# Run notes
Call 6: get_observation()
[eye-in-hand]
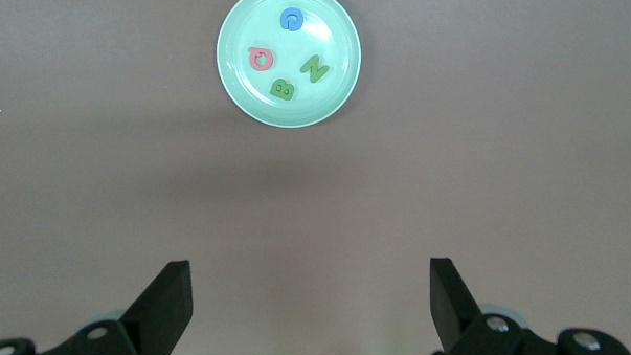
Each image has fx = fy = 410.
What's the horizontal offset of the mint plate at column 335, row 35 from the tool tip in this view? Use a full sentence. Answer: The side offset from the fingertips to the mint plate at column 335, row 35 works out to 0.5in right.
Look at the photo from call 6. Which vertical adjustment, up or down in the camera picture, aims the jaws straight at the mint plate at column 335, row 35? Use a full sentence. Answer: For the fingers to point right at the mint plate at column 335, row 35, the wrist-cam view says move up.
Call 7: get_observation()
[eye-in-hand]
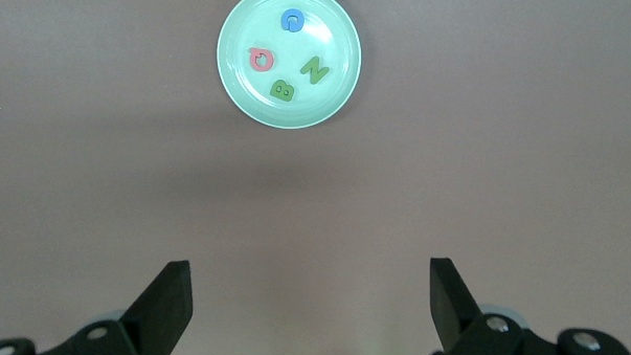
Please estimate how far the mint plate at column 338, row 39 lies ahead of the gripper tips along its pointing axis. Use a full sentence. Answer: Looking down the gripper's axis, the fingertips are behind the mint plate at column 338, row 39 by 16.6in.
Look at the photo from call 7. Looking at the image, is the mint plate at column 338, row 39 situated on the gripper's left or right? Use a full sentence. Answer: The mint plate at column 338, row 39 is positioned to the gripper's right.
